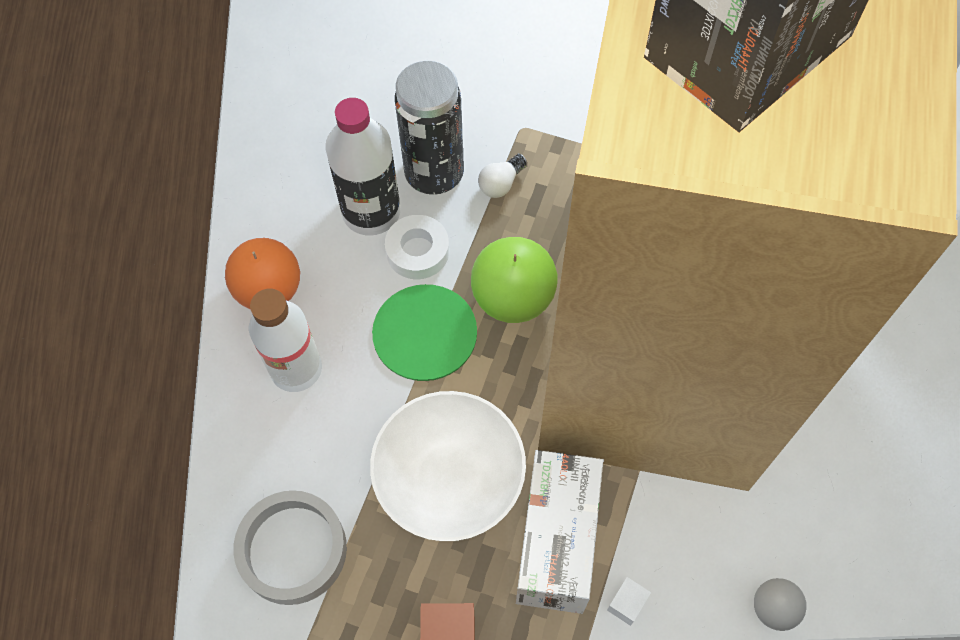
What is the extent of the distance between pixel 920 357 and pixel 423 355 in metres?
0.47

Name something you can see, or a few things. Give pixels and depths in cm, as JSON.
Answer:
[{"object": "bowl", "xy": [447, 466], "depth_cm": 93.6}]

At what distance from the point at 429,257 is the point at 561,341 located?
321 millimetres

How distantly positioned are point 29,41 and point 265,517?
1678 millimetres

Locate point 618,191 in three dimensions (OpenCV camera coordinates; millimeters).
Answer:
(73, -67, 539)

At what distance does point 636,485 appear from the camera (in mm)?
932

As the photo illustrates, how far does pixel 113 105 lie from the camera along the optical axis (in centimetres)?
211.8

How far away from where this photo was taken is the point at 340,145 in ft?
3.05

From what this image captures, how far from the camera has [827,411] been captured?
3.153 ft

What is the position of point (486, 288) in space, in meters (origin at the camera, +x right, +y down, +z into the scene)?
(0.006, -0.029, 0.950)

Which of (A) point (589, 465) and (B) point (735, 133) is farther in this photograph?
(A) point (589, 465)

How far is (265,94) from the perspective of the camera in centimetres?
112.4

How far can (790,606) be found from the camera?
844mm

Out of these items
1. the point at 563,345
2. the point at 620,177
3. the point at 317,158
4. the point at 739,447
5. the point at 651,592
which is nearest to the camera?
the point at 620,177

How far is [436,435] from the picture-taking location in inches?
37.28

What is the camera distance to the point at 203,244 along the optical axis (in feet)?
6.48

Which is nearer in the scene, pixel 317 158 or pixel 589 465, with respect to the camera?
pixel 589 465

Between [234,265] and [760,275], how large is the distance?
54.4 centimetres
